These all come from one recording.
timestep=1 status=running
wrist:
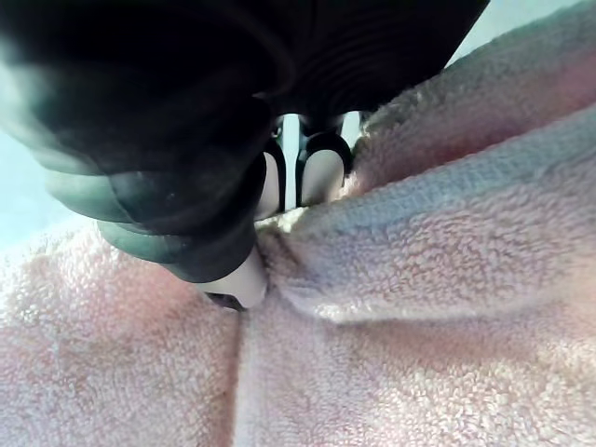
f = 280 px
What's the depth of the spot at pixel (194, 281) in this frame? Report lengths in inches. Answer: Its depth is about 2.9 inches.
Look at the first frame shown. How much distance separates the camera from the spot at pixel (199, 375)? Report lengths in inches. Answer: 3.4 inches or so.
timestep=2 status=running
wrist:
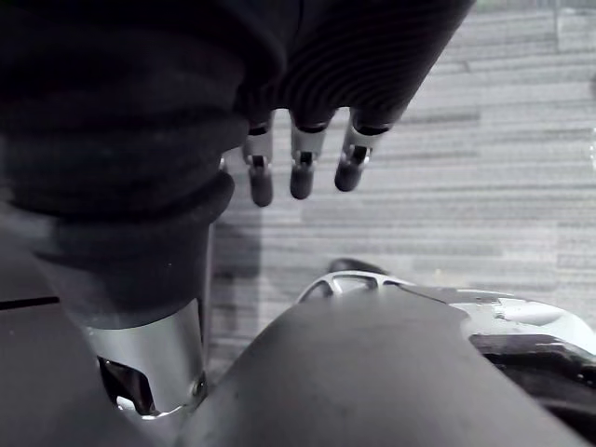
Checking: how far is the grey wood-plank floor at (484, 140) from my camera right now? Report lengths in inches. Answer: About 20.7 inches.
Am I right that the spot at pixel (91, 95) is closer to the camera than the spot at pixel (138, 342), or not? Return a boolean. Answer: True
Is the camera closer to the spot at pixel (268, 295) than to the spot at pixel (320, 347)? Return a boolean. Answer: False
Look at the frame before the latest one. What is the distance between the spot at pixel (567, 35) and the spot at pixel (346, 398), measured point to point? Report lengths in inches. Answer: ~5.3 inches
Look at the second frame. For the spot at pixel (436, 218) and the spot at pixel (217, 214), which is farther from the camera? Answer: The spot at pixel (436, 218) is farther.
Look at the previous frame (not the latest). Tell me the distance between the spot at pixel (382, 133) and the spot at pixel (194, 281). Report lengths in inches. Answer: About 2.7 inches apart.
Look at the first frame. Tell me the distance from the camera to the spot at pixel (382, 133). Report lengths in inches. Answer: The camera is 3.3 inches from the spot at pixel (382, 133).
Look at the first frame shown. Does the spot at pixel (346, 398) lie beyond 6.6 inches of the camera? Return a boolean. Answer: False
